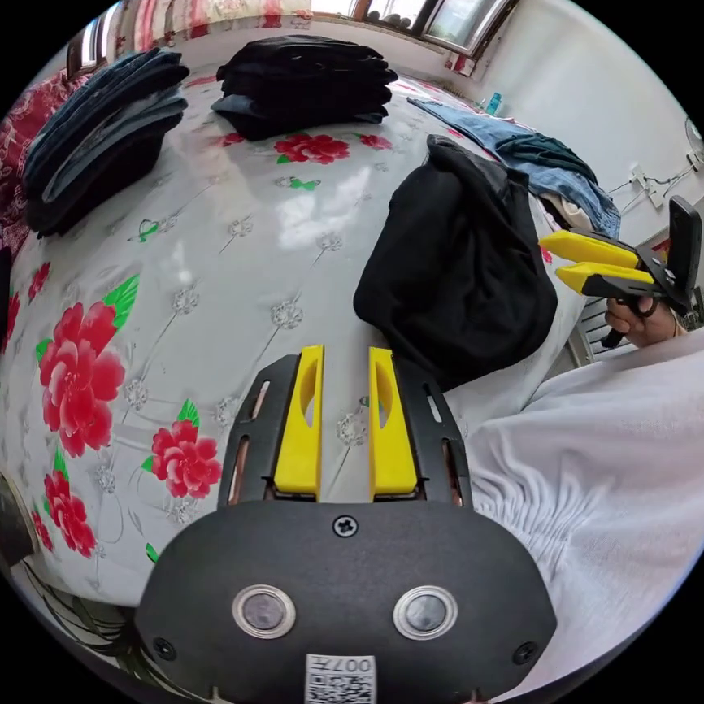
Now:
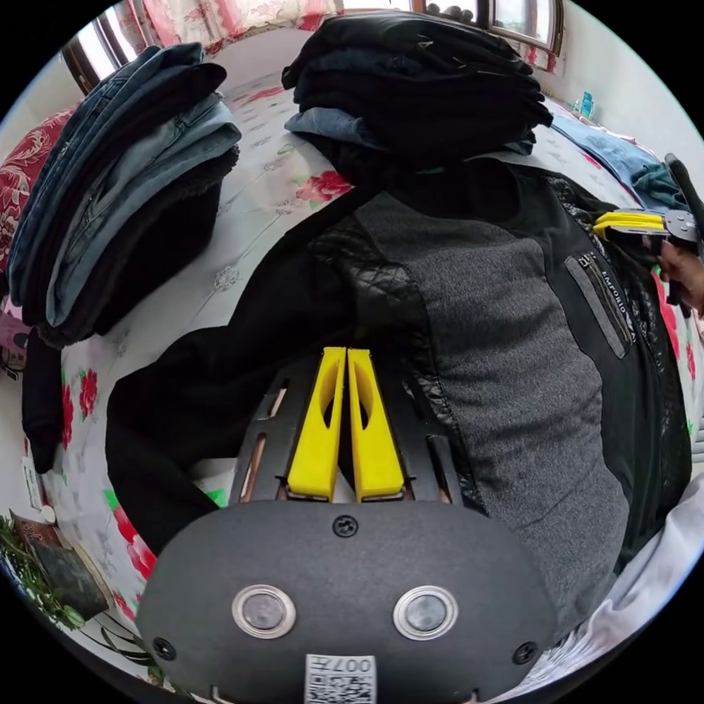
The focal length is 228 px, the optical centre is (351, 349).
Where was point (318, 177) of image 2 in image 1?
[225, 135]
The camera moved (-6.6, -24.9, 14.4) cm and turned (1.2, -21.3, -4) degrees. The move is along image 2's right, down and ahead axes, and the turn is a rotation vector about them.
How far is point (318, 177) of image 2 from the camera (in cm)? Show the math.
In image 1: (225, 135)
Lens distortion: too large to triangulate
Estimated depth ≈ 28.7 cm
